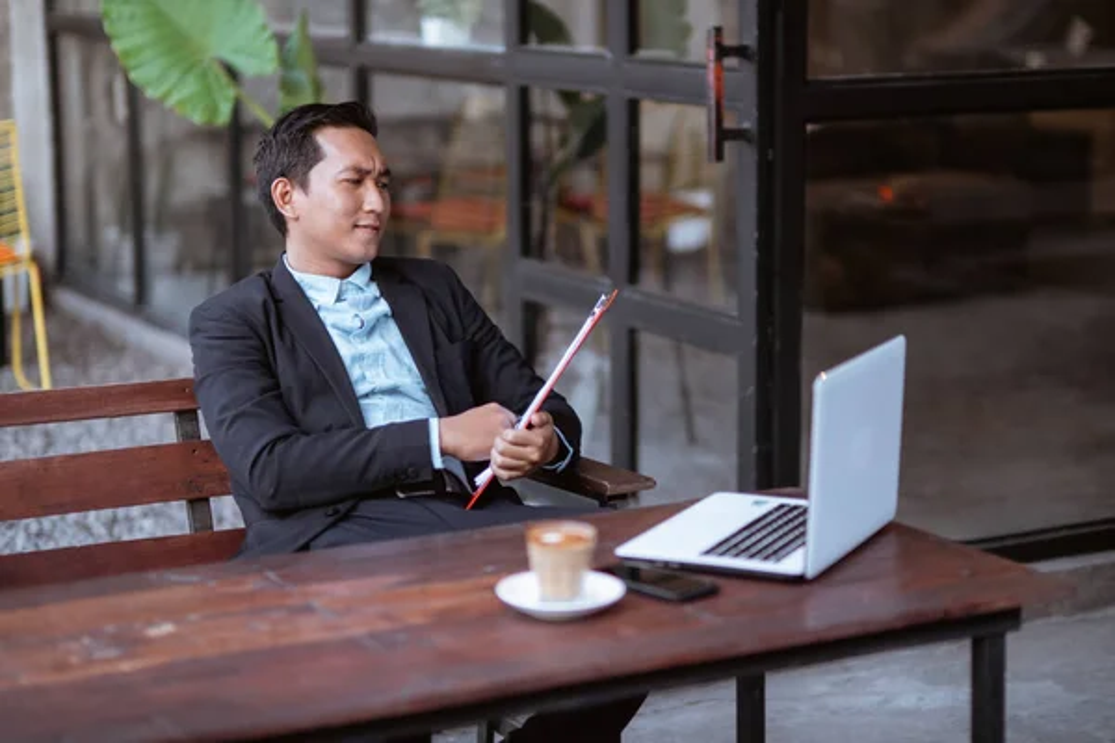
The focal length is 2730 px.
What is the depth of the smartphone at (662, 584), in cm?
310.6
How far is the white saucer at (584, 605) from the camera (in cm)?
300.3
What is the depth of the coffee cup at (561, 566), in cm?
294.2
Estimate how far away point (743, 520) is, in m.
3.223
